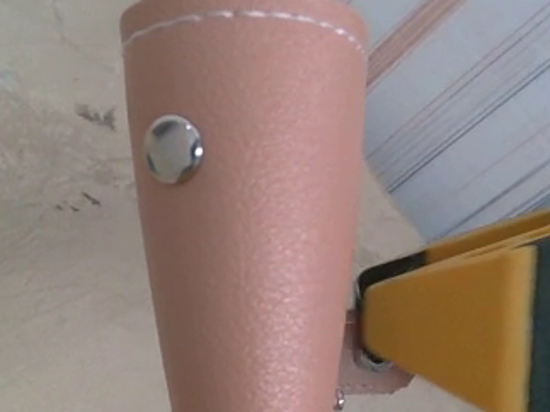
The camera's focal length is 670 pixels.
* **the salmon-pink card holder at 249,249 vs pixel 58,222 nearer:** the salmon-pink card holder at 249,249
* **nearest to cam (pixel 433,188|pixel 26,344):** pixel 26,344
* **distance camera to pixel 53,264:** 34 centimetres
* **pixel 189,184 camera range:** 6 centimetres
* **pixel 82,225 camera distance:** 37 centimetres
